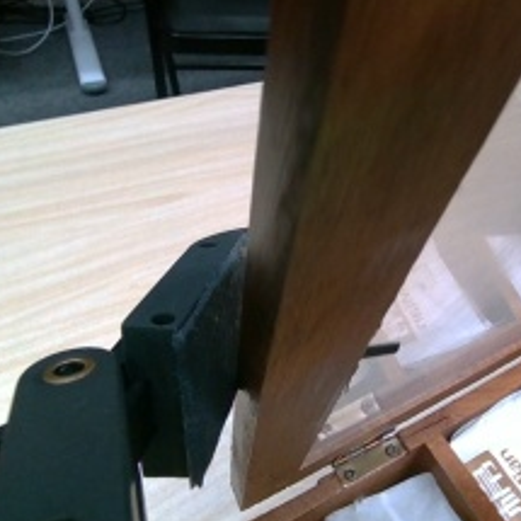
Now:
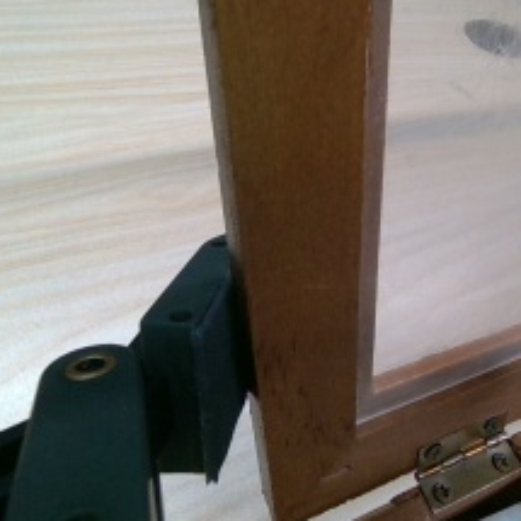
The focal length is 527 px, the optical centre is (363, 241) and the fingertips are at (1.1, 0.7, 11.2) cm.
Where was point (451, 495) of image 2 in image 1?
[356, 475]
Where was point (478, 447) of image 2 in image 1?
[375, 441]
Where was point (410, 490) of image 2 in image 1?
[329, 474]
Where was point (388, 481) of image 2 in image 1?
[319, 469]
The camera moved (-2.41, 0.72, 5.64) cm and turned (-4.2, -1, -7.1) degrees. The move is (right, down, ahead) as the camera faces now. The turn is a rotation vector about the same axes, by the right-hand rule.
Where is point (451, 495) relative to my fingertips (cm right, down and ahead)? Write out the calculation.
Same point in image 1: (356, 475)
Lens distortion: small
With the camera's turn undone = (356, 475) rotated by (4.2, 1, 7.1) degrees = (340, 428)
Parallax in x = 340 - 451 = -111 px
Pixels from centre = 340 - 363 = -23 px
Depth = (focal length * move right - pixels from centre * move ahead) / parallax = (527 * (-2.41) - (-23) * 5.64) / (-111) = (-1270.07 - (-129.72)) / (-111) = -1140.35 / (-111) = 10.3 cm
Right of the camera = (x - centre x) * depth / focal length = (451 - 363) * 10.3 / 527 = 1.7 cm
Down from the camera = (y - centre y) * depth / focal length = (495 - 241) * 10.3 / 527 = 5.0 cm
Offset = (right, down, depth) - fingertips = (1.7, 5.0, 10.3) - (1.1, 0.7, 11.2) = (0.6, 4.3, -0.9) cm
Between the fingers? no
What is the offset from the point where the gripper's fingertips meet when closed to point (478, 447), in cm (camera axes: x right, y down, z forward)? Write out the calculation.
Same point in image 1: (375, 441)
Lens distortion: small
With the camera's turn undone = (375, 441) rotated by (4.2, 1, 7.1) degrees = (362, 399)
Parallax in x = 362 - 478 = -116 px
Pixels from centre = 362 - 363 = -1 px
Depth = (focal length * move right - pixels from centre * move ahead) / parallax = (527 * (-2.41) - (-1) * 5.64) / (-116) = (-1270.07 - (-5.64)) / (-116) = -1264.43 / (-116) = 10.9 cm
Right of the camera = (x - centre x) * depth / focal length = (478 - 363) * 10.9 / 527 = 2.4 cm
Down from the camera = (y - centre y) * depth / focal length = (447 - 241) * 10.9 / 527 = 4.3 cm
Offset = (right, down, depth) - fingertips = (2.4, 4.3, 10.9) - (1.1, 0.7, 11.2) = (1.3, 3.6, -0.3) cm
Between the fingers? no
